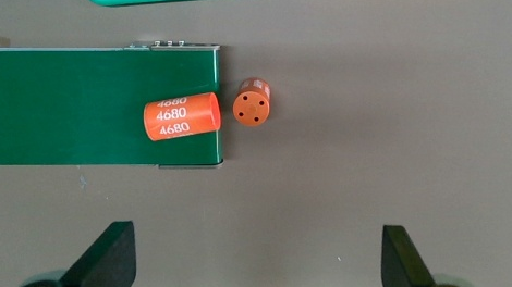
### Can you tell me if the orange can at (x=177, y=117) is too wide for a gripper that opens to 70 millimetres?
nope

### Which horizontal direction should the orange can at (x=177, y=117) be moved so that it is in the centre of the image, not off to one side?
right

